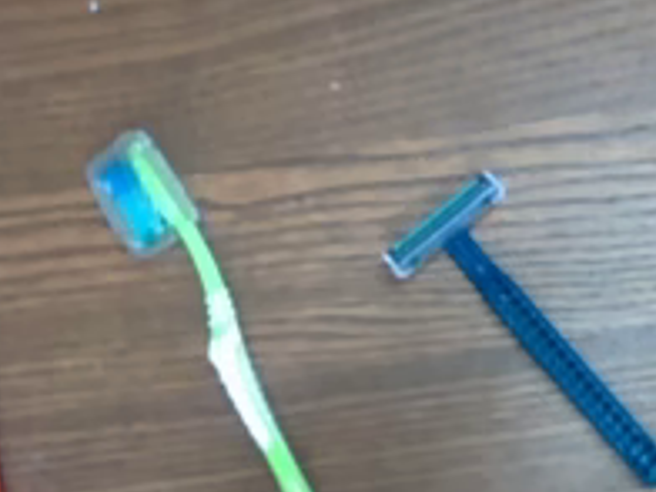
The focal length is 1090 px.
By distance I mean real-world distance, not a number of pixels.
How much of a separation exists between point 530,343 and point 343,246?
7.0 centimetres

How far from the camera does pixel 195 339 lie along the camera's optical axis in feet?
1.219

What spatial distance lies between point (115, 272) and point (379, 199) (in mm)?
88

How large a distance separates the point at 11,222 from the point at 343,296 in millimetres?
110

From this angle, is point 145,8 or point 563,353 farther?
point 145,8

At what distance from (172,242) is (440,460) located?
0.112 metres

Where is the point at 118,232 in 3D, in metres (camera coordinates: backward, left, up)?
(-0.376, 0.064, 0.005)

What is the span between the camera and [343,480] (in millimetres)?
358

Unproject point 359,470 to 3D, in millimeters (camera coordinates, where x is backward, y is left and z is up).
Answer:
(-357, -11, -71)

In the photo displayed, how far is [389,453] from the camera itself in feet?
1.170

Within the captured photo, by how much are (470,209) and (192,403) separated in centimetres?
10.8

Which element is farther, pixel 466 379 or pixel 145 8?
pixel 145 8

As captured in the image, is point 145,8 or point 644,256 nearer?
point 644,256

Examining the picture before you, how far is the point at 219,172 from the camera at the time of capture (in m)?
0.378

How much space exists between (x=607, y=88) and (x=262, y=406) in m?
0.154

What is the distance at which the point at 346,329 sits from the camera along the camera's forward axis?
1.195 feet

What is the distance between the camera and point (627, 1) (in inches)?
14.29

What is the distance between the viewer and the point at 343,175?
37.1 cm

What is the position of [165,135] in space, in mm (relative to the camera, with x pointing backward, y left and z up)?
(-383, 51, 37)

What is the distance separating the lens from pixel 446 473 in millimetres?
353

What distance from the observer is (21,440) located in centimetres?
37.6
